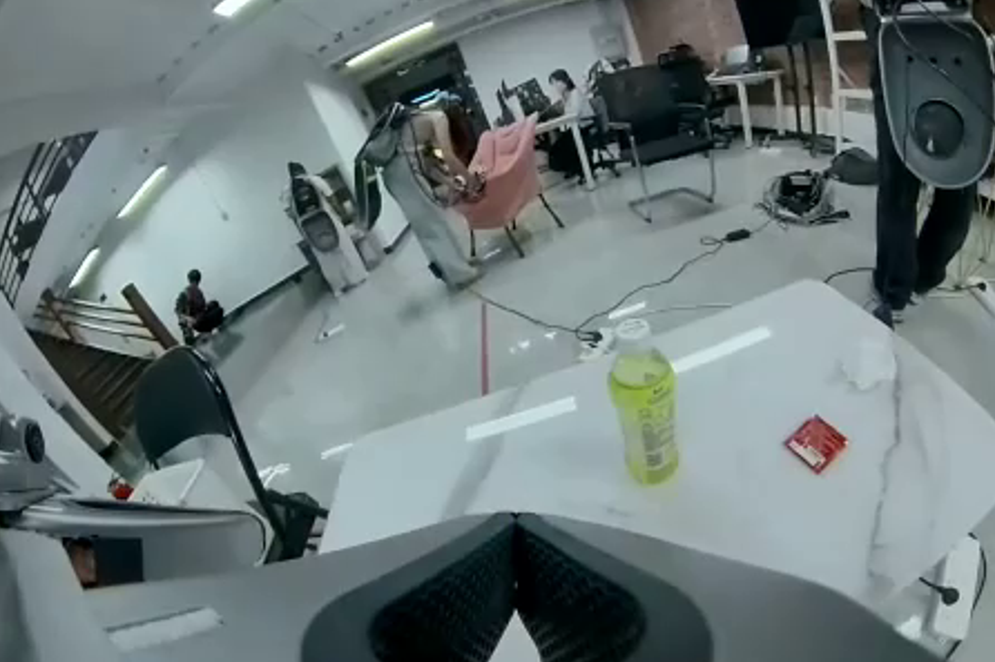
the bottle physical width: 2 inches
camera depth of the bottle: 11 inches
